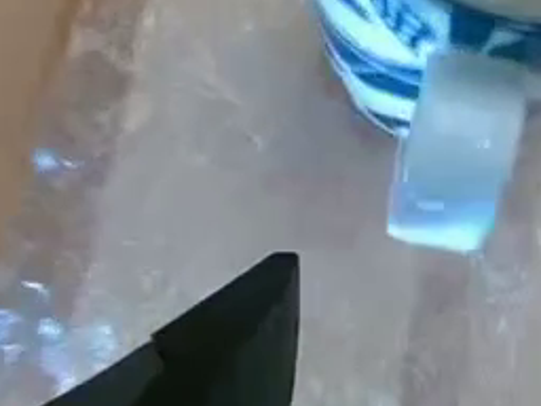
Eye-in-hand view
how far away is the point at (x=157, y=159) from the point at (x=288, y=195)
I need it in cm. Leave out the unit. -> 3.9
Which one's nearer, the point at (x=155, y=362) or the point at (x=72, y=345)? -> point at (x=155, y=362)
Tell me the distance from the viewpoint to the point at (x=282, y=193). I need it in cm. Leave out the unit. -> 20.0
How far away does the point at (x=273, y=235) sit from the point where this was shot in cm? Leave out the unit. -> 19.8
